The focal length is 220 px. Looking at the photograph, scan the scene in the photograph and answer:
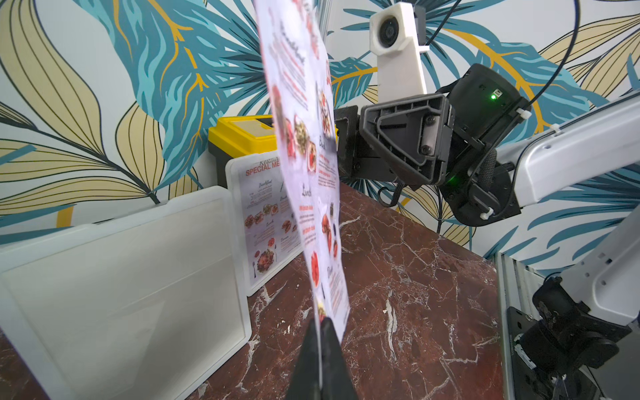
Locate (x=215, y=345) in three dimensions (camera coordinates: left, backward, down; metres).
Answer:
(0.132, -0.283, 0.174)

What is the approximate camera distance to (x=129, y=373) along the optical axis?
0.689ft

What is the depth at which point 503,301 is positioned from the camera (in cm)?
50.1

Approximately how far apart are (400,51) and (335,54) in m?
0.642

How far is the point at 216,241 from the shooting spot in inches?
9.88

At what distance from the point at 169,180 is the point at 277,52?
0.595m

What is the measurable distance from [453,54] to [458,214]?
1.660 ft

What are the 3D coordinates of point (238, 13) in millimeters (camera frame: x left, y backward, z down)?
(190, -523, -407)

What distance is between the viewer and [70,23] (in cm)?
33.1

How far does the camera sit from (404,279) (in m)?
0.491

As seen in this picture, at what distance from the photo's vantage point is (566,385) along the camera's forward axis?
14.19 inches

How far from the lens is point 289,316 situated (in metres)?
0.371

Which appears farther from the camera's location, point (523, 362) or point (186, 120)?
point (186, 120)

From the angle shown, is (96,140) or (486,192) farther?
(96,140)

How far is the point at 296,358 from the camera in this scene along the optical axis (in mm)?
323

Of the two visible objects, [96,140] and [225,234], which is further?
[96,140]

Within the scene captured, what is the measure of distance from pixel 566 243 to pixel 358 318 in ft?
1.933
